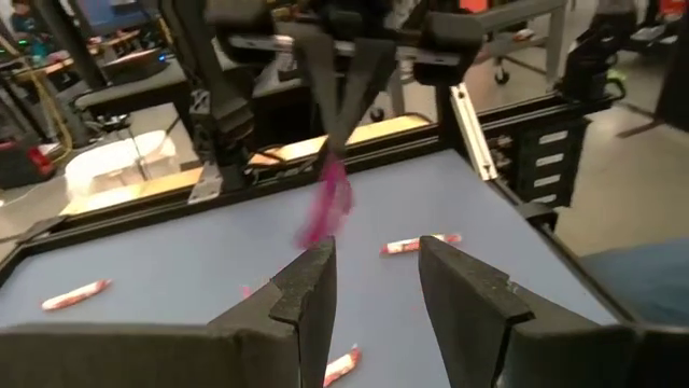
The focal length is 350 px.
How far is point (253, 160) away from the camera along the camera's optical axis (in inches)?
24.90

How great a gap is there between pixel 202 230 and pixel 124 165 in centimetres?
125.3

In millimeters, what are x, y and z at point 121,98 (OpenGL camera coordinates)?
(-565, 246, -864)

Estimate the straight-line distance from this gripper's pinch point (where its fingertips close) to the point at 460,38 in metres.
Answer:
0.189

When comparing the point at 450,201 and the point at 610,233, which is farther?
the point at 610,233

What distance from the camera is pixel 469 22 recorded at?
0.776ft

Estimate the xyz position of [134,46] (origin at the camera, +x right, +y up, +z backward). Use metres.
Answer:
(-0.554, 0.390, -0.898)

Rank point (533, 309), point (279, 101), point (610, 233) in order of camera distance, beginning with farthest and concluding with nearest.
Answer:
point (610, 233) → point (279, 101) → point (533, 309)

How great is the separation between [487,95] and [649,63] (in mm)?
1168

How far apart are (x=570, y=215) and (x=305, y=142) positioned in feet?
4.339

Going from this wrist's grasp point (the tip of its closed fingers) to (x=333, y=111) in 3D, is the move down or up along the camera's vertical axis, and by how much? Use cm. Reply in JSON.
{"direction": "up", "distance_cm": 7.8}

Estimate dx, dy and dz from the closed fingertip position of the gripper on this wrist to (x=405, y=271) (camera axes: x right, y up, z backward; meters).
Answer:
(0.053, -0.061, -0.271)

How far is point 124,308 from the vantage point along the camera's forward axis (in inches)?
16.53

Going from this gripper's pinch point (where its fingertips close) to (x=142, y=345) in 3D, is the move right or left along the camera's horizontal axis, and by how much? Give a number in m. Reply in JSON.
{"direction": "left", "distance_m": 0.031}

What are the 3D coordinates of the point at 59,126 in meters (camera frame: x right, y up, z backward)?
(-3.021, 0.741, -3.625)

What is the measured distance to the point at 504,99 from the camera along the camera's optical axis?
259.7 cm

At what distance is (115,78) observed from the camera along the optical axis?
2.953 feet

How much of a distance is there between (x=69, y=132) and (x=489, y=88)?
4.173 metres

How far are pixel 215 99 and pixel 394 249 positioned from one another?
1.055 feet

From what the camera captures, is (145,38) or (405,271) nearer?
(405,271)

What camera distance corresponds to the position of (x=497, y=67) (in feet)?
10.019

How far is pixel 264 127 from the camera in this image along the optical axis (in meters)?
0.910

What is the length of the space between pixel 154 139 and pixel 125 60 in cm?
85.8

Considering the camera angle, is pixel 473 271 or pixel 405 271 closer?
pixel 473 271

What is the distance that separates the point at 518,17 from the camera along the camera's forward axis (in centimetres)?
211.3

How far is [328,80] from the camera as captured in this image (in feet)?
0.782

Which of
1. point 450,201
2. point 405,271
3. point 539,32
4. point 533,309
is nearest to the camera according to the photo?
point 533,309
